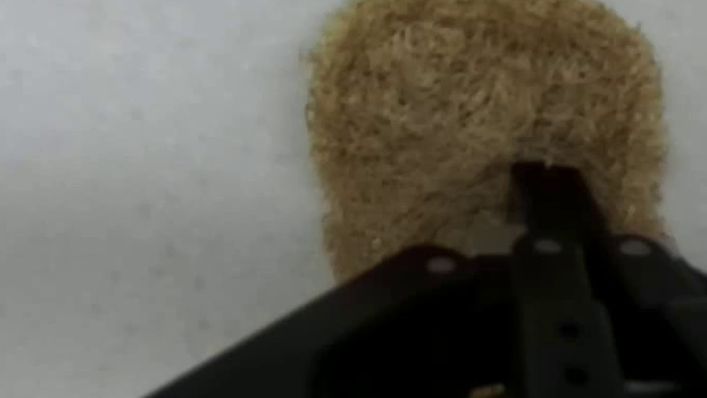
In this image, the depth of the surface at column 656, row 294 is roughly 11.2cm.
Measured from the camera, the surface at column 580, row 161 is 16.5cm away.
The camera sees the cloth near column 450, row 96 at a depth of 16.5cm.
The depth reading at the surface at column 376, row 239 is 18.0cm.
